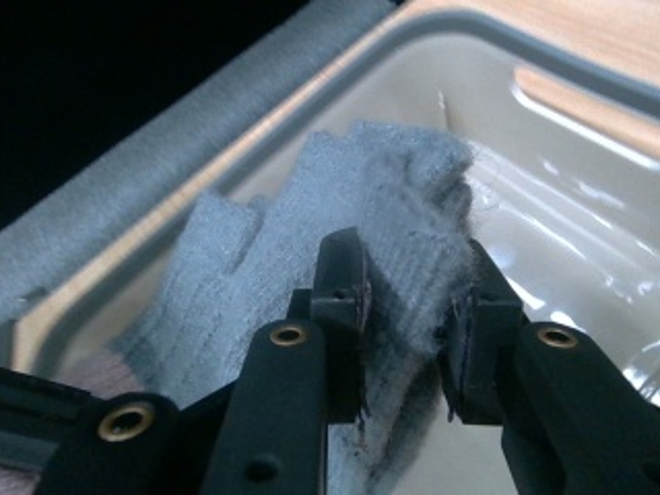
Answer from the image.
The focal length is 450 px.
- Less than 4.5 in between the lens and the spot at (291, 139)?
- No.
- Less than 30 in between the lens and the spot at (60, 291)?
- Yes.
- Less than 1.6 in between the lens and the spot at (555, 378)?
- No.
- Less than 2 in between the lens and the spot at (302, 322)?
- No.
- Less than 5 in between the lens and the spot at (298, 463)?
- Yes.
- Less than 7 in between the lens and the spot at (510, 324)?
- Yes.
